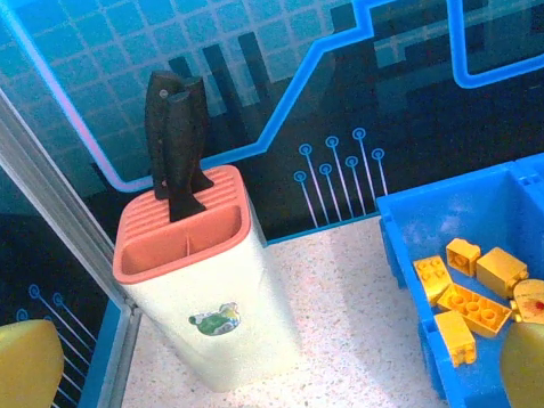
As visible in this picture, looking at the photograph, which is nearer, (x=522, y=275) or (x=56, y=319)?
(x=522, y=275)

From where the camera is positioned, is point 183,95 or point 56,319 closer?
point 183,95

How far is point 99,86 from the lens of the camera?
20.82 inches

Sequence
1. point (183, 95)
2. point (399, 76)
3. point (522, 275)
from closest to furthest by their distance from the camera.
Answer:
point (183, 95), point (522, 275), point (399, 76)

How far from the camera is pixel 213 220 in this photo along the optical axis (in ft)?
1.383

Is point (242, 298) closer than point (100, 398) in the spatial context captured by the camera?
Yes

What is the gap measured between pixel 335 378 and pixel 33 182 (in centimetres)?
43.2

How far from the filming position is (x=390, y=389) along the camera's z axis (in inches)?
17.66

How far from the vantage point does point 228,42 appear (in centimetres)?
50.5

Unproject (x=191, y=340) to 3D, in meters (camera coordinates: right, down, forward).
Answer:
(-0.079, 0.132, 0.438)

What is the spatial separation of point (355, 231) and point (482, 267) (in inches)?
7.33

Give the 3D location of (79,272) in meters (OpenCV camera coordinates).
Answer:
(-0.274, 0.098, 0.633)

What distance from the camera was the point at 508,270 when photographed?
467 millimetres

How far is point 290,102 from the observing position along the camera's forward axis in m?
0.553

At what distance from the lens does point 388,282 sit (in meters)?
0.547

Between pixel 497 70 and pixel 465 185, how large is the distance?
0.573 ft

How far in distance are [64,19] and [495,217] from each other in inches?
20.88

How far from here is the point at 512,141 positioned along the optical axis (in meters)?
0.603

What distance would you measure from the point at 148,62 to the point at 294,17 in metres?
0.178

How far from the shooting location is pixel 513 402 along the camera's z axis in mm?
91

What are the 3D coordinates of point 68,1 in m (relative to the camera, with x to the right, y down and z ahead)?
(-0.221, -0.220, 0.469)

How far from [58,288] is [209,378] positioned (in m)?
0.244

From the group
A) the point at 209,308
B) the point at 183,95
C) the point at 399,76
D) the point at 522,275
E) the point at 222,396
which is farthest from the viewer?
the point at 399,76
